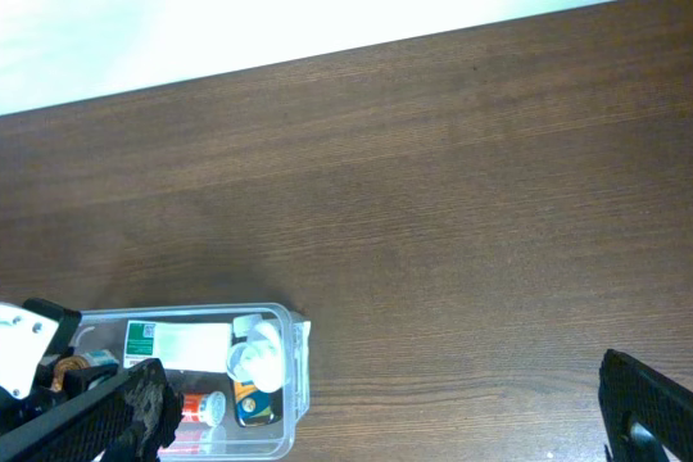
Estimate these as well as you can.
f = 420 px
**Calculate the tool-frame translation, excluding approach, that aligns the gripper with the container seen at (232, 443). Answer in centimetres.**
left 14.9, down 33.1

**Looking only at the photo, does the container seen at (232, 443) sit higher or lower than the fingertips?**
lower

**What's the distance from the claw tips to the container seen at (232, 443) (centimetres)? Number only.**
43.6

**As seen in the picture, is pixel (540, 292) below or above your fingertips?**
above

